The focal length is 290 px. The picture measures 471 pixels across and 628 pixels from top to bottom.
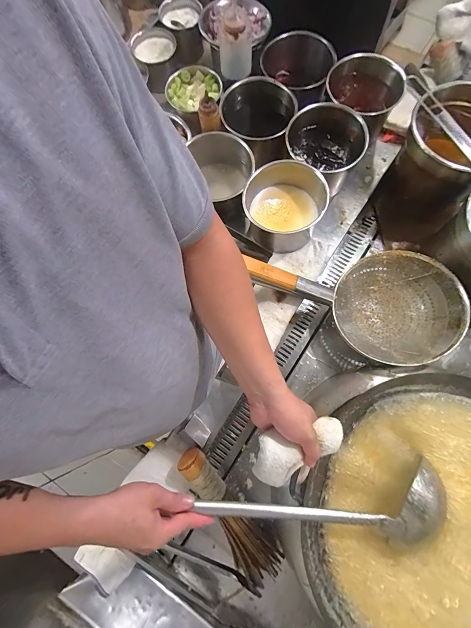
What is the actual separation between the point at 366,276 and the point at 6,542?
29.45 inches

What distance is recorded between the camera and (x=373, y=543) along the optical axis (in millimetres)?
457

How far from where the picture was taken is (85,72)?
175 millimetres

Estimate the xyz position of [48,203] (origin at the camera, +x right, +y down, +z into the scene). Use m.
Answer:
(-0.115, -0.068, 0.178)

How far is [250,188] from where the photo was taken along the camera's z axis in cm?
66.2

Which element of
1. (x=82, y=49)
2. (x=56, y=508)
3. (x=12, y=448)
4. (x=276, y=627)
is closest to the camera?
(x=82, y=49)

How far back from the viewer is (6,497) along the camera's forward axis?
1.053 feet

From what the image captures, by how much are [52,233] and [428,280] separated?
2.294 ft

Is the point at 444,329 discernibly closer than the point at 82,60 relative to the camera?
No

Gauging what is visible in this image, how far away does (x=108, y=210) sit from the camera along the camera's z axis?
0.211 metres

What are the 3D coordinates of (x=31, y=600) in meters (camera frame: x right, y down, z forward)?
(-0.341, 0.481, 0.483)

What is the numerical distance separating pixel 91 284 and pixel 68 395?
0.111m

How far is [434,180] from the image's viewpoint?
2.290ft

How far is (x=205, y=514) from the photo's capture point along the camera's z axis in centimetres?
40.2

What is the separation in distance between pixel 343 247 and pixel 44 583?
0.950 m

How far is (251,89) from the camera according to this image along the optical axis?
2.369 ft

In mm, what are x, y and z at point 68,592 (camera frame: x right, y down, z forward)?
(-301, 503, 520)

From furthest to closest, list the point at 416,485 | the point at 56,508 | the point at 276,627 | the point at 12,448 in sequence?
the point at 276,627 → the point at 416,485 → the point at 56,508 → the point at 12,448

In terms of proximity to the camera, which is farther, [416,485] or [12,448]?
[416,485]

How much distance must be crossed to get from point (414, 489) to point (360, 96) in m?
0.881

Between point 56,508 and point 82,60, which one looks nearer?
point 82,60

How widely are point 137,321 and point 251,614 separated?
0.690 metres

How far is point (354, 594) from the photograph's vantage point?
43.4cm
